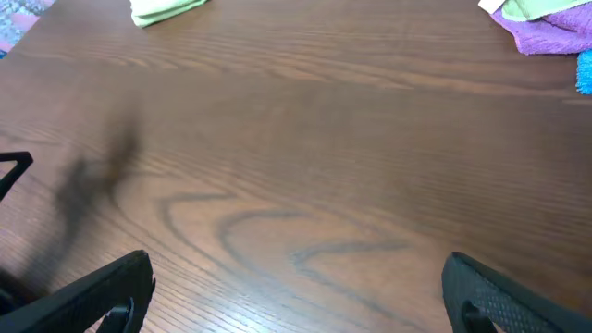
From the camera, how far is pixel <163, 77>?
50.0 centimeters

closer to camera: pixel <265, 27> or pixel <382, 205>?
Pixel <382, 205>

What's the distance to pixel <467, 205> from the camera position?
27.6 centimeters

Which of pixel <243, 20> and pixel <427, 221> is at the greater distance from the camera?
Pixel <243, 20>

